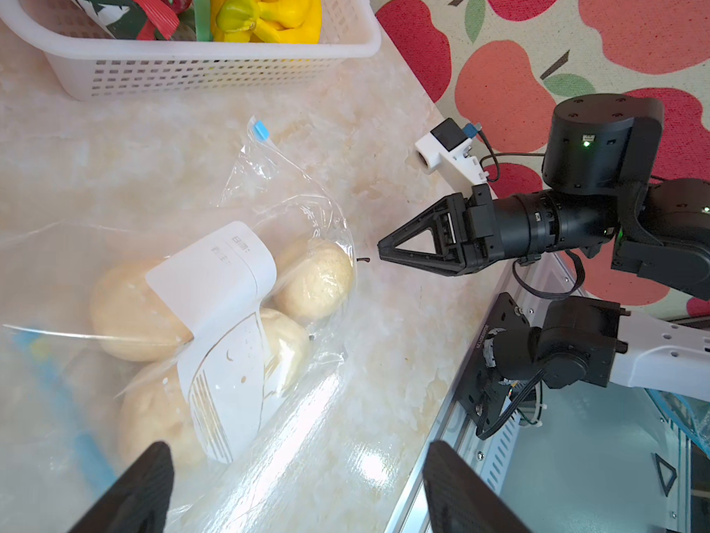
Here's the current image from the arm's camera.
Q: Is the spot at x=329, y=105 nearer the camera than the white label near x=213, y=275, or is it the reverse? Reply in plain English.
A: The white label near x=213, y=275 is nearer the lens.
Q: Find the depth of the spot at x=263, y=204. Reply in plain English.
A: Roughly 374 mm.
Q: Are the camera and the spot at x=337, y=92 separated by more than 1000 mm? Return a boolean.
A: False
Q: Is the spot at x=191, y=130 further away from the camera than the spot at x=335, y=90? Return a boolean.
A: False
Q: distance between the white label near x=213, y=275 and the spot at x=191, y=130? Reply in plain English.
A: approx 223 mm
